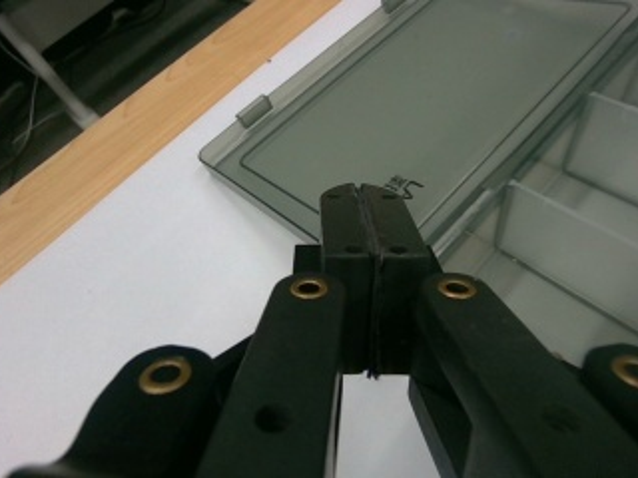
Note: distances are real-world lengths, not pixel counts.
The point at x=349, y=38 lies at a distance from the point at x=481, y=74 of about 3.3 in.
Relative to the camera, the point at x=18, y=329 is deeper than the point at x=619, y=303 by 2.7 in.
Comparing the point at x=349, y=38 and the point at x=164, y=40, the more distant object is the point at x=164, y=40.
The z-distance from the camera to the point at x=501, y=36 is 9.2 in.
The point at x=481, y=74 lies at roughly 8.7 in from the camera.
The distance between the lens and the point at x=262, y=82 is 10.4 in.
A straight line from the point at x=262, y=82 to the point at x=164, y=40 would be 63.7 in long.
